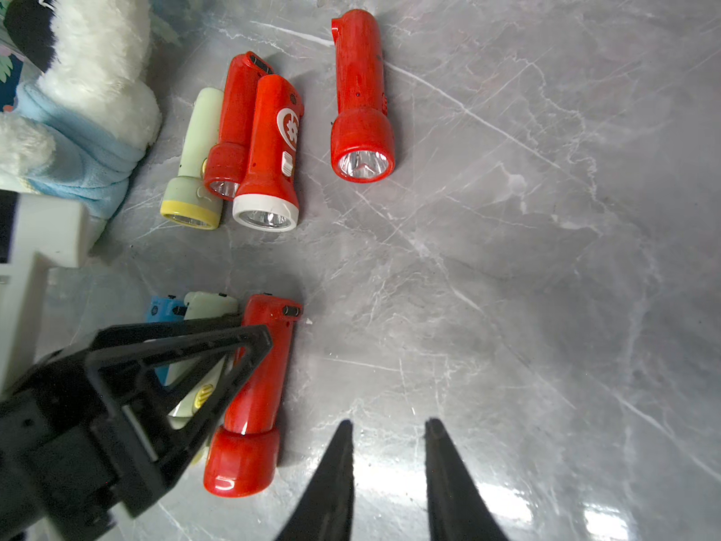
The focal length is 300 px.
(1) Need to know: does aligning with the outermost red flashlight near (224, 171) require a leftward move of the jaws? Reply YES or NO.
Solution: YES.
(2) Along the approach direction, how far is the outermost red flashlight near (224, 171) past the fingertips? A rough figure will do.
Solution: 184mm.
